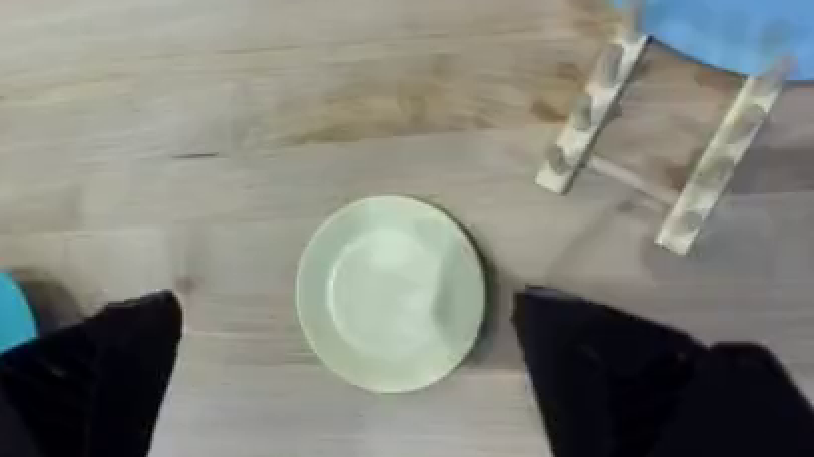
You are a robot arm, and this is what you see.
The width of the plate located at (x=387, y=267) is four inches.
